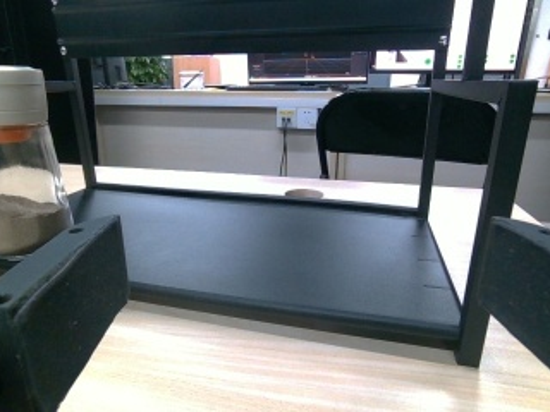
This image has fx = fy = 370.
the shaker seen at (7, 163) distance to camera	11 inches
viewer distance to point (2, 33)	58 inches
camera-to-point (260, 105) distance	67 inches
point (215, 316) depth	10 inches
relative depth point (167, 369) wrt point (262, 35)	-6 inches
